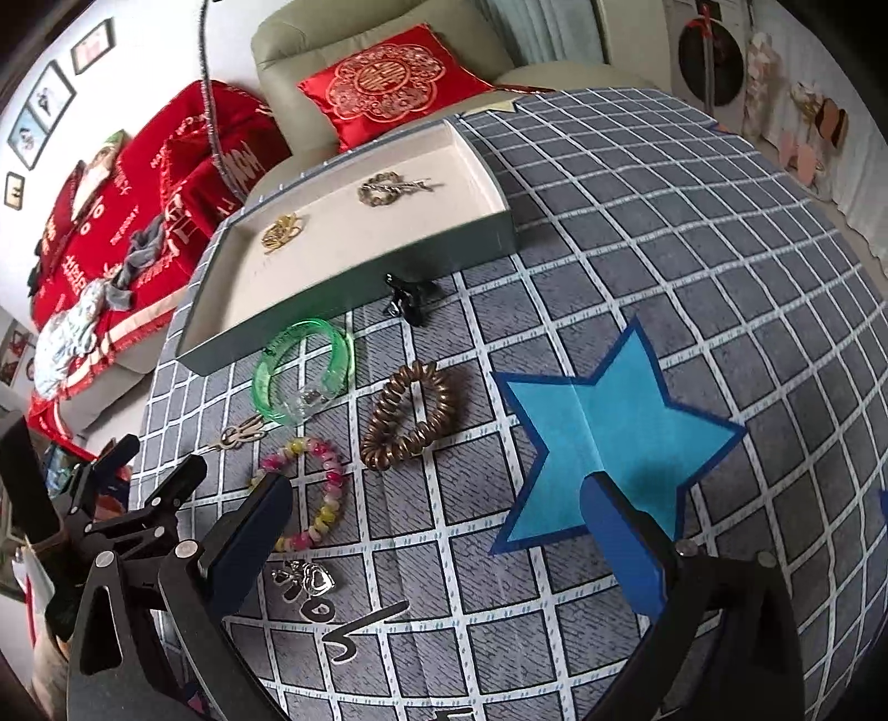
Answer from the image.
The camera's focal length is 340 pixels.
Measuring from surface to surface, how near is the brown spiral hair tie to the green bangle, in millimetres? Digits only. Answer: 32
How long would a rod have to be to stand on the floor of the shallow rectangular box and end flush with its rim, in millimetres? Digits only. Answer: 31
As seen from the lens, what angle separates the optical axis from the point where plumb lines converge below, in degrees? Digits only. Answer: 35
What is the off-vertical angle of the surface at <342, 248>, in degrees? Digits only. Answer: 89
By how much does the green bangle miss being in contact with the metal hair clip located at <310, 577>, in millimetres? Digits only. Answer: 80
